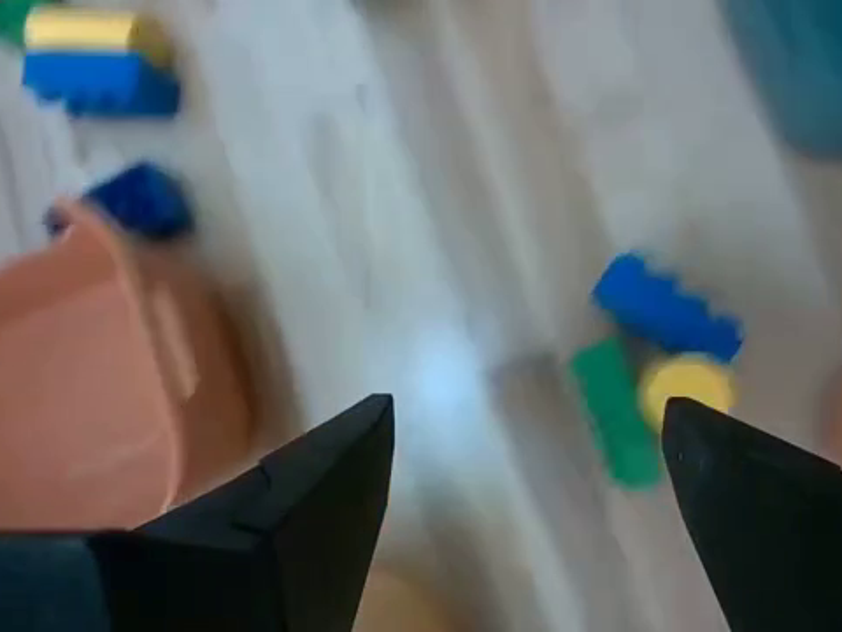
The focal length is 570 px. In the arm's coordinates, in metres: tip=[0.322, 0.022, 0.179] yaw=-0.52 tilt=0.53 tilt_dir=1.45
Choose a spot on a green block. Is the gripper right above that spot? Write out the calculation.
Green block: at (606, 385)
Going straight down, the gripper lands at: (581, 407)
Error right in the image ~ 0.013 m
Error up in the image ~ 0.010 m
Image right, in the arm's axes = (cos(yaw), sin(yaw)) = (cos(-0.52), sin(-0.52)) = (0.868, -0.497)
Image up, in the arm's axes = (-sin(yaw), cos(yaw)) = (0.497, 0.868)
Move = error right * image right + error up * image up = 0.013 * (0.868, -0.497) + 0.010 * (0.497, 0.868) = (0.016, 0.002) m
Goal = tip + move = (0.322, 0.022) + (0.016, 0.002) = (0.338, 0.024) m
Distance to move = sqrt(0.016**2 + 0.002**2) = 0.016 m
Lined up (within 0.02 m)? 0.016 < 0.02, so yes
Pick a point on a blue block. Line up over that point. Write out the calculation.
Blue block: at (663, 315)
Going straight down, the gripper lands at: (581, 407)
Error right in the image ~ 0.038 m
Error up in the image ~ 0.039 m
Image right, in the arm's axes = (cos(yaw), sin(yaw)) = (cos(-0.52), sin(-0.52)) = (0.868, -0.497)
Image up, in the arm's axes = (-sin(yaw), cos(yaw)) = (0.497, 0.868)
Move = error right * image right + error up * image up = 0.038 * (0.868, -0.497) + 0.039 * (0.497, 0.868) = (0.052, 0.015) m
Goal = tip + move = (0.322, 0.022) + (0.052, 0.015) = (0.374, 0.037) m
Distance to move = sqrt(0.052**2 + 0.015**2) = 0.054 m
Lined up to begin with (within 0.02 m)? 0.054 >= 0.02, so no
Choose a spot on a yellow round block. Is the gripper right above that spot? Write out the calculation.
Yellow round block: at (688, 376)
Going straight down, the gripper lands at: (581, 407)
Error right in the image ~ 0.044 m
Error up in the image ~ 0.012 m
Image right, in the arm's axes = (cos(yaw), sin(yaw)) = (cos(-0.52), sin(-0.52)) = (0.868, -0.497)
Image up, in the arm's axes = (-sin(yaw), cos(yaw)) = (0.497, 0.868)
Move = error right * image right + error up * image up = 0.044 * (0.868, -0.497) + 0.012 * (0.497, 0.868) = (0.044, -0.011) m
Goal = tip + move = (0.322, 0.022) + (0.044, -0.011) = (0.366, 0.011) m
Distance to move = sqrt(0.044**2 + (-0.011)**2) = 0.045 m
Lined up (within 0.02 m)? 0.045 >= 0.02, so no
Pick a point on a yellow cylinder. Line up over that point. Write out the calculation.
Yellow cylinder: at (67, 28)
Going straight down, the gripper lands at: (581, 407)
Error right in the image ~ -0.252 m
Error up in the image ~ 0.192 m
Image right, in the arm's axes = (cos(yaw), sin(yaw)) = (cos(-0.52), sin(-0.52)) = (0.868, -0.497)
Image up, in the arm's axes = (-sin(yaw), cos(yaw)) = (0.497, 0.868)
Move = error right * image right + error up * image up = -0.252 * (0.868, -0.497) + 0.192 * (0.497, 0.868) = (-0.123, 0.292) m
Goal = tip + move = (0.322, 0.022) + (-0.123, 0.292) = (0.199, 0.314) m
Distance to move = sqrt((-0.123)**2 + 0.292**2) = 0.317 m
Lined up to begin with (within 0.02 m)? 0.317 >= 0.02, so no
